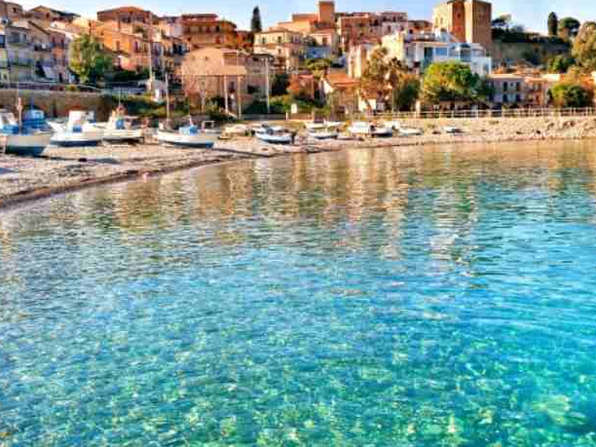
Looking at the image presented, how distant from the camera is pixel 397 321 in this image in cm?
1268

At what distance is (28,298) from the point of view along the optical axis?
14.9 meters

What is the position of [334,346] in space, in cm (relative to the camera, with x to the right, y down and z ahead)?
(62, 208, 1149)

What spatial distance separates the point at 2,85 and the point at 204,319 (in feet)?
239

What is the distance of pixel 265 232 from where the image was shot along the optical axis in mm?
22649

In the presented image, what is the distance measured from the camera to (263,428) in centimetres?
871

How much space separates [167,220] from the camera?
25662 mm

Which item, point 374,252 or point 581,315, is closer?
point 581,315

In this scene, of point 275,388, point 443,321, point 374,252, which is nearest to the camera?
point 275,388

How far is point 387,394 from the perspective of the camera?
31.3 ft

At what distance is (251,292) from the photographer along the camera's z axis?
1500cm

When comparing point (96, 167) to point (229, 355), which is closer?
point (229, 355)

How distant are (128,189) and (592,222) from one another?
23437 mm

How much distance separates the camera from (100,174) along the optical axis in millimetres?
40370

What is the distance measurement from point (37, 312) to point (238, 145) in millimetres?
53517

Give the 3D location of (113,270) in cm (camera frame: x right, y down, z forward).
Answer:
(-477, 121, 1753)

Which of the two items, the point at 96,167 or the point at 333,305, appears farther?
the point at 96,167

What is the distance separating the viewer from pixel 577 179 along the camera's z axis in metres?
36.4

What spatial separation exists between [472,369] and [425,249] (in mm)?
8852

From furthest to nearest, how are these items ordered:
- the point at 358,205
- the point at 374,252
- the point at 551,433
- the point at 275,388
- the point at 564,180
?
the point at 564,180 > the point at 358,205 > the point at 374,252 > the point at 275,388 > the point at 551,433

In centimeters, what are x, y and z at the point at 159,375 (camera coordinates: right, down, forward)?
(-214, 234, 1047)

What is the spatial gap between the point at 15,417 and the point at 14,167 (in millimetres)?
33878

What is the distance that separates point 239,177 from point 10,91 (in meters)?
41.1
